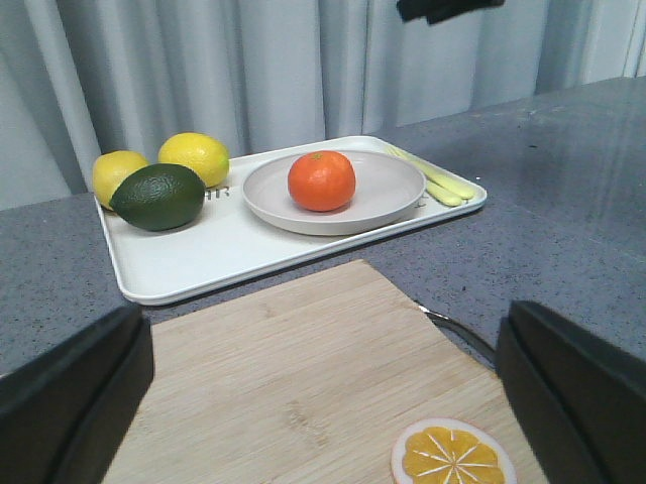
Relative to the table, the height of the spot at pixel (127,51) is 0.15 meters.
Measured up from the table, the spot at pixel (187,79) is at 0.11 meters.
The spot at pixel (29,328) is 0.00 meters above the table.
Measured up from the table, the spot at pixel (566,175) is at 0.00 meters.
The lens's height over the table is 0.24 meters.
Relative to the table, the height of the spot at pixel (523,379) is 0.17 meters.
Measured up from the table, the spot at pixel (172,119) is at 0.05 meters.
